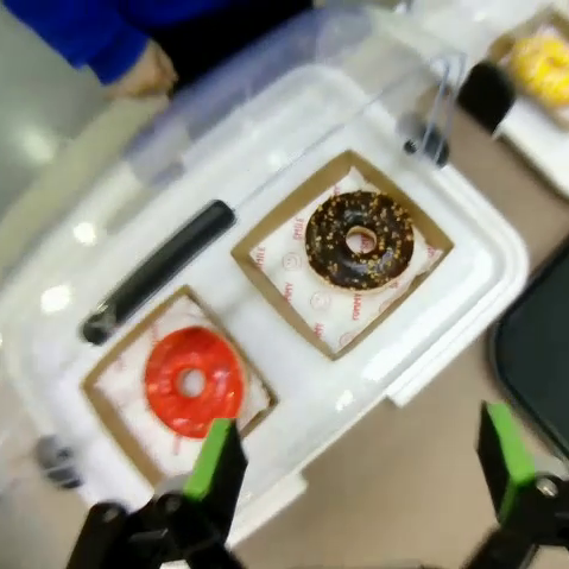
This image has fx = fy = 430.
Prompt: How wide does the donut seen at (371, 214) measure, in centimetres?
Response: Approximately 9.0 cm

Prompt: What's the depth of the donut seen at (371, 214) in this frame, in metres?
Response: Approximately 0.355 m

